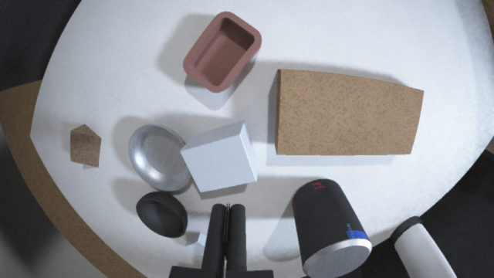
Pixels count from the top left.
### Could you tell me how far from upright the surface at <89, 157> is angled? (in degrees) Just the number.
55

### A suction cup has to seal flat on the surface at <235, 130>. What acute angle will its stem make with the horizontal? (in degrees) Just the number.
0

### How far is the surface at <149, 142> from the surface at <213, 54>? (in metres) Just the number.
0.138

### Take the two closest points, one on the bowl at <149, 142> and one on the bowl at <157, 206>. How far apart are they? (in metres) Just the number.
0.010

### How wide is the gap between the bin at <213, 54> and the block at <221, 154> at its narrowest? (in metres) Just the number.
0.038

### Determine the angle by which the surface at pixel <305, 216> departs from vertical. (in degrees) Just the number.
0

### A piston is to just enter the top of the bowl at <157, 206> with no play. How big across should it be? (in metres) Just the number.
0.076

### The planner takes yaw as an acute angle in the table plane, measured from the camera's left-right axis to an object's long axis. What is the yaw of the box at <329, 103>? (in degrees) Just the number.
0

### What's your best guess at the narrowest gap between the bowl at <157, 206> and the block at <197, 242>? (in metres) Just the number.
0.033

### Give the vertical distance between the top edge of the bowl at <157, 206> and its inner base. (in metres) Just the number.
0.033

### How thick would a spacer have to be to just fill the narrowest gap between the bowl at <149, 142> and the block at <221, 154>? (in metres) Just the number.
0.004

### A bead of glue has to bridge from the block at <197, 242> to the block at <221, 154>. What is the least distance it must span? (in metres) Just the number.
0.133

